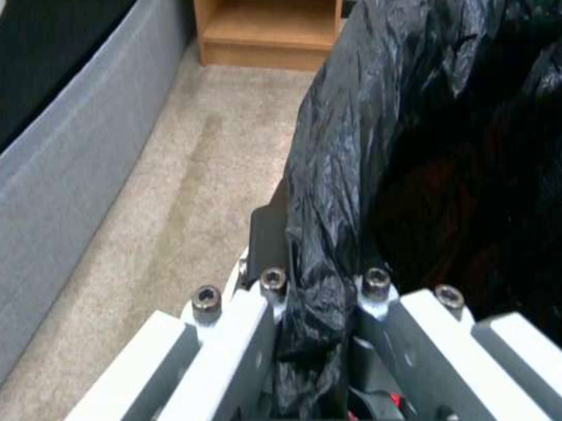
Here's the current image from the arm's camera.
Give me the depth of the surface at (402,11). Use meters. 0.119 meters
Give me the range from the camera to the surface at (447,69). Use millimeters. 134 millimeters
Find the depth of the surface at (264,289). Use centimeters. 9.8 centimeters
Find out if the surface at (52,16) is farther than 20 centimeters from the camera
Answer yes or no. yes
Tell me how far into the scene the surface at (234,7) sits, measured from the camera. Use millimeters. 1076 millimeters
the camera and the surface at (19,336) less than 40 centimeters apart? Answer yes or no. no
